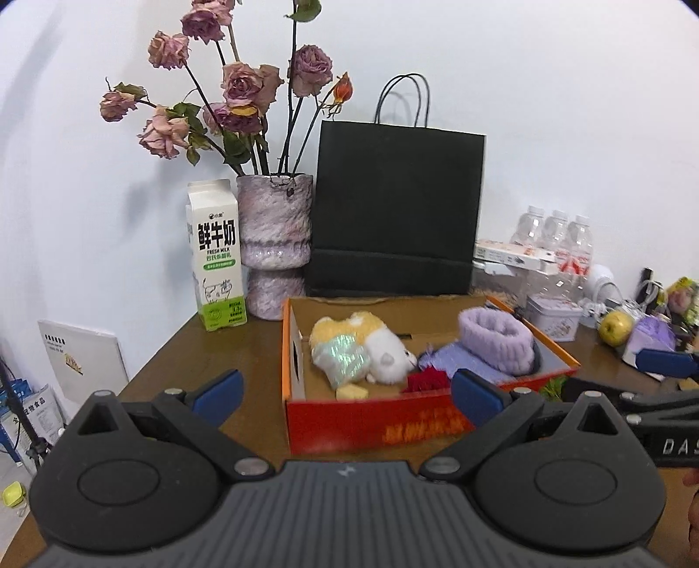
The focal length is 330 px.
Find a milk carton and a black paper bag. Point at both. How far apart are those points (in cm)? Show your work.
Milk carton: pixel (212, 208), depth ~ 43.3 cm
Black paper bag: pixel (394, 213), depth ~ 47.2 cm
Difference in the image plane ~ 26.5 cm
Depth difference = 47.2 - 43.3 = 3.9 cm
Distance = sqrt(difference in the image plane**2 + depth difference**2) = sqrt(26.5**2 + 3.9**2) = 26.8 cm
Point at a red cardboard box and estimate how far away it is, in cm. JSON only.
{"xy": [321, 424], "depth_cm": 25.8}
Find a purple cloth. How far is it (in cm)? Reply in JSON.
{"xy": [491, 334], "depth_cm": 34.5}
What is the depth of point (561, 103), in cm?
47.2
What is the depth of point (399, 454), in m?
0.28
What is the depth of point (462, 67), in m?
0.47
